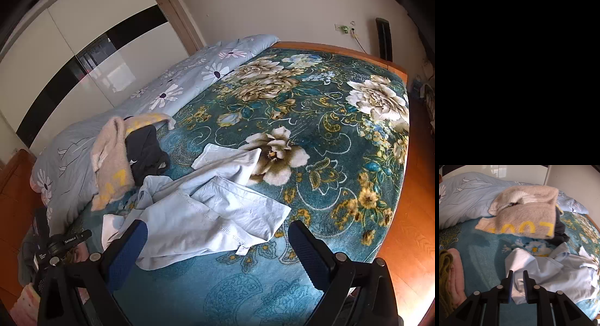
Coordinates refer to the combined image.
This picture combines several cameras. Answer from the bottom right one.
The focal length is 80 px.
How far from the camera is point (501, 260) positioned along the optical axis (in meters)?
0.23

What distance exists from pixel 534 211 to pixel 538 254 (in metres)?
0.15

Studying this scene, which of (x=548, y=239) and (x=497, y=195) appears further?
(x=497, y=195)

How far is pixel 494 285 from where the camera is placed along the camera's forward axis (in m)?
0.18

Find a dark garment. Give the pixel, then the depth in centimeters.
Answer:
(560, 232), 29.2 centimeters

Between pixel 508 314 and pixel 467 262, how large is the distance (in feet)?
0.68

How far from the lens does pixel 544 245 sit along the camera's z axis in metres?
0.29

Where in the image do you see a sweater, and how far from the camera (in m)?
(522,219), 0.239 m

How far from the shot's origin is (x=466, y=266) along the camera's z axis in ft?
0.66

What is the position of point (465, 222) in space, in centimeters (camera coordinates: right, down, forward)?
(-27.8, -12.9, 31.3)

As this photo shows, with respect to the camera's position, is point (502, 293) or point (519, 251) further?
point (519, 251)

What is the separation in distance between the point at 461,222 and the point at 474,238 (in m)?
0.17

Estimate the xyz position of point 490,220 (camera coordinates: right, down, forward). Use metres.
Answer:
(-0.131, -0.117, 0.317)

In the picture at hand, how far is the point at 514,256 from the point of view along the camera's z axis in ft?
0.63

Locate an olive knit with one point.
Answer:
[443, 264]

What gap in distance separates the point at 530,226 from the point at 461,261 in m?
0.26

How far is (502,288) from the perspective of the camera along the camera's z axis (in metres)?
0.07

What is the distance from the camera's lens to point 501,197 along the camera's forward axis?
0.29 m

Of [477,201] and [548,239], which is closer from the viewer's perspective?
[548,239]

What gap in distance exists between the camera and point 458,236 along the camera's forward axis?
26.2 cm

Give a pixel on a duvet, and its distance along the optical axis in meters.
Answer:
[466,196], 0.364 meters
